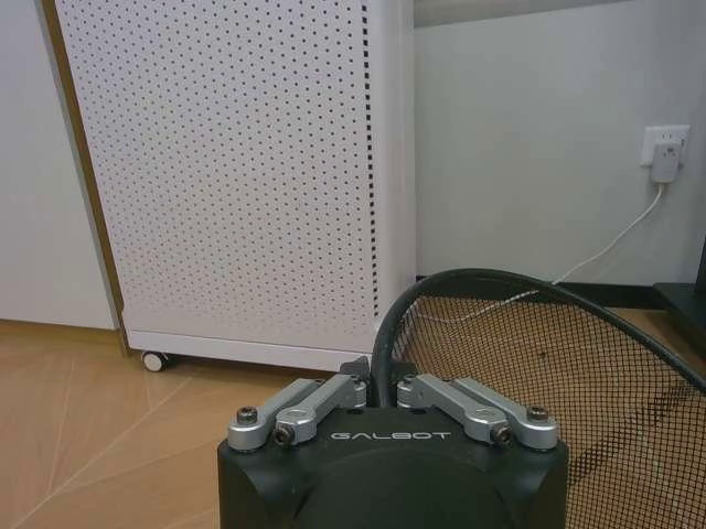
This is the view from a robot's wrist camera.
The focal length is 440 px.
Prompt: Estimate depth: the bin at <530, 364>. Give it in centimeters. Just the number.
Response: 86.1

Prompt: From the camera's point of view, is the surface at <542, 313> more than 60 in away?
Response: no

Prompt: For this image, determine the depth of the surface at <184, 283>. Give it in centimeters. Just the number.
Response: 80.4

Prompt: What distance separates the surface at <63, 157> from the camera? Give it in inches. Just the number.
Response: 32.7

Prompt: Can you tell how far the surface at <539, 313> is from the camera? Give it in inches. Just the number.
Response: 42.3

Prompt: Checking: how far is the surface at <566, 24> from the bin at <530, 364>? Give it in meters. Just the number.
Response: 0.741

